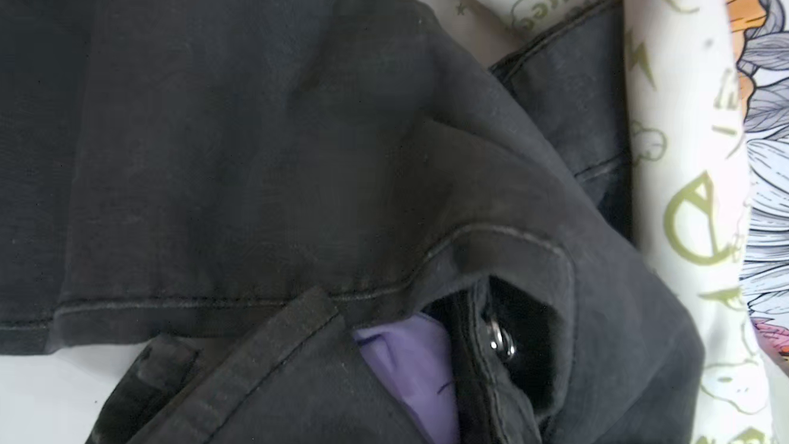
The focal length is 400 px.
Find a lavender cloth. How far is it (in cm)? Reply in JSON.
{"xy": [405, 349], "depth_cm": 16.3}
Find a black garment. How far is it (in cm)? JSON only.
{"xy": [160, 129], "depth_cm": 14.2}
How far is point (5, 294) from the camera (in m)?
0.165
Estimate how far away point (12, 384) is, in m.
0.166
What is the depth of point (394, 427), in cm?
15.4
